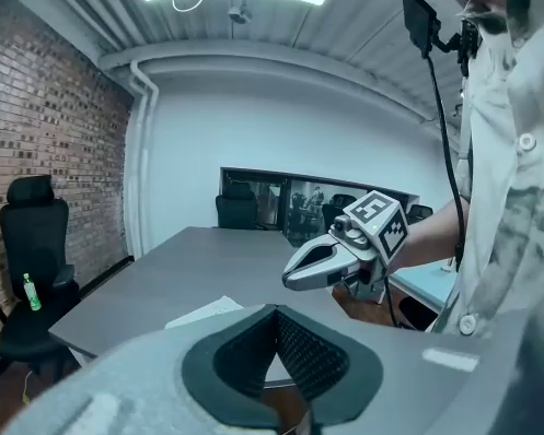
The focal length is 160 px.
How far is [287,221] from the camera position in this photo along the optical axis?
246.0cm

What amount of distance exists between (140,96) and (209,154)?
4.259 feet

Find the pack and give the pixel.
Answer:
(208, 312)

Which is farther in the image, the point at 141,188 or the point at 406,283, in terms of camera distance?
the point at 141,188

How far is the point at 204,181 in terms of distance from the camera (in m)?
1.920

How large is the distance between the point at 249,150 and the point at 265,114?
51.4 cm

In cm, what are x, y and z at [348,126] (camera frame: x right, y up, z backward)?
(109.0, 131.8, -209.9)

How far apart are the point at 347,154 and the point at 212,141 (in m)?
1.810

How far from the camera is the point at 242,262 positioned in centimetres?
71.2

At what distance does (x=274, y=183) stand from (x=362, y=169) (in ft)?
4.409

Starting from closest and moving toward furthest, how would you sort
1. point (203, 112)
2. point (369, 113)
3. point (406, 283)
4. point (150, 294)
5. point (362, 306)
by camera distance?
point (150, 294) < point (406, 283) < point (362, 306) < point (203, 112) < point (369, 113)

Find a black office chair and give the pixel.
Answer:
[30,266]

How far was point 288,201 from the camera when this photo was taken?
7.870 feet

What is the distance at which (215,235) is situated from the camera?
110.1 centimetres

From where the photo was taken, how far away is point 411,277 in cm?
63.9

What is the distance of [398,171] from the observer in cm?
238.5

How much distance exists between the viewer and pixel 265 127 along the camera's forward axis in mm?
1934

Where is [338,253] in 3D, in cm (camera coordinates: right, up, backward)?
(9.4, -4.9, -22.0)

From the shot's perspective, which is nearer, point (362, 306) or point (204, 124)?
point (362, 306)
